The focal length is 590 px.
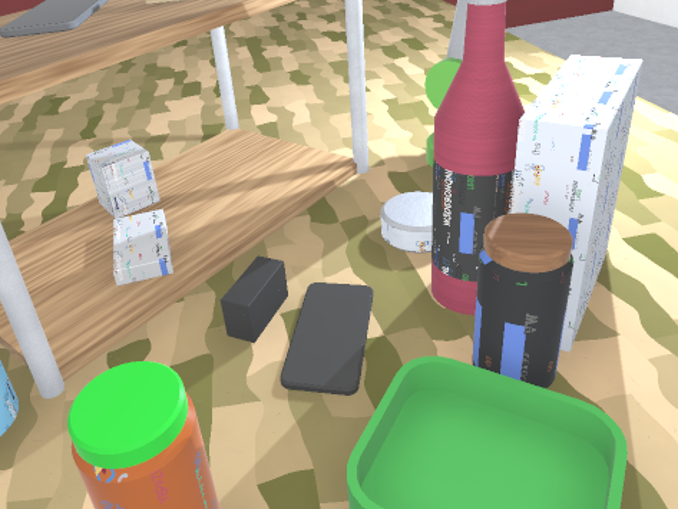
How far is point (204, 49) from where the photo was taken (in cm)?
145.1

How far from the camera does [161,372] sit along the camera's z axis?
1.110 ft

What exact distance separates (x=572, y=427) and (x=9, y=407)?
1.467ft

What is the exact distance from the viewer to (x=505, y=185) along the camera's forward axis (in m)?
0.512

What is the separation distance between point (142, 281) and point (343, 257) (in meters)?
0.223

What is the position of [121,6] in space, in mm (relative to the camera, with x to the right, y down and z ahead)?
(-237, -270, 605)

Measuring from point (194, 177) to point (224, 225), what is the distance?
151mm

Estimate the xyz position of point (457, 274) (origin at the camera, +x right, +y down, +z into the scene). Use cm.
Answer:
(10.9, 1.7, 56.8)

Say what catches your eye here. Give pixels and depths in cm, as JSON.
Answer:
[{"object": "phone", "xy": [55, 15], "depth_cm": 55.4}, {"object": "can", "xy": [409, 221], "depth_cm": 66.6}, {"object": "jar", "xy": [149, 482], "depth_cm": 31.2}]

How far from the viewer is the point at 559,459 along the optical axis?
1.503 feet

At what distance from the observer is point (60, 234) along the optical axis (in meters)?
0.721

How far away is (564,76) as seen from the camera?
51.7 centimetres

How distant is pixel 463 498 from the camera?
1.430 feet

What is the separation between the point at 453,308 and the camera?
1.948 ft

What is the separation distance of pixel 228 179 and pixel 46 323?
321 millimetres
